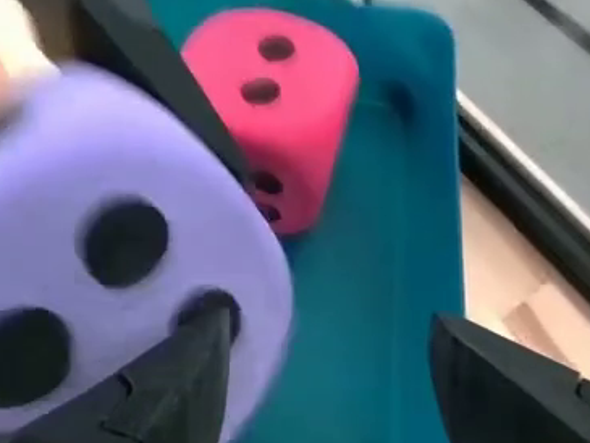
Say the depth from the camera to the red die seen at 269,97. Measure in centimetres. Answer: 23.6 centimetres
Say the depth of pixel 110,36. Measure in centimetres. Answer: 10.9 centimetres
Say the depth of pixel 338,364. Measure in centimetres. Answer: 26.2 centimetres
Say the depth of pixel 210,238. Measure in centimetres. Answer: 10.2 centimetres
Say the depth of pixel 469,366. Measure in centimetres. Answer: 8.6 centimetres
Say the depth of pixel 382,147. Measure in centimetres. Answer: 33.2 centimetres
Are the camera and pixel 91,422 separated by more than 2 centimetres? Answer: yes
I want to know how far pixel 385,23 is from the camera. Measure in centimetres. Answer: 29.9 centimetres
